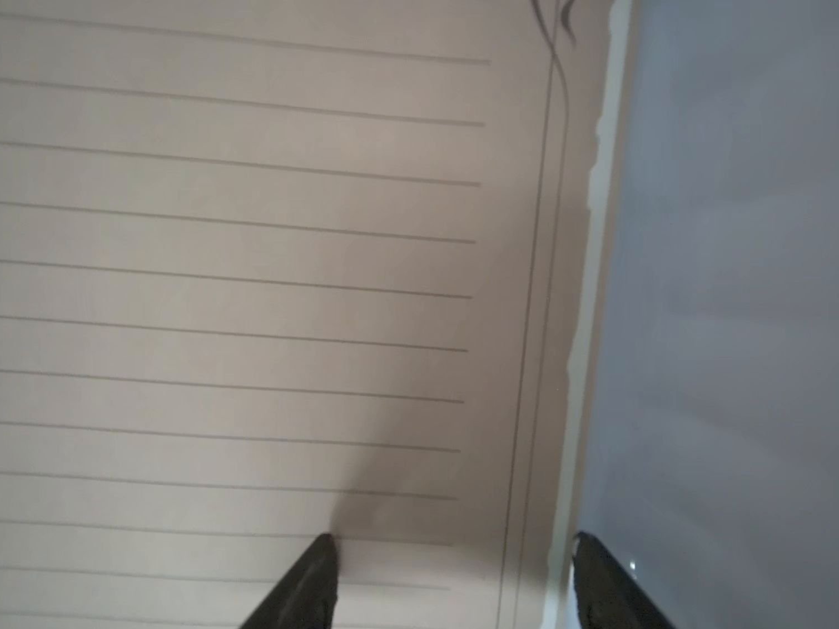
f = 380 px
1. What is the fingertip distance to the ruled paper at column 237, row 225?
~89 mm.
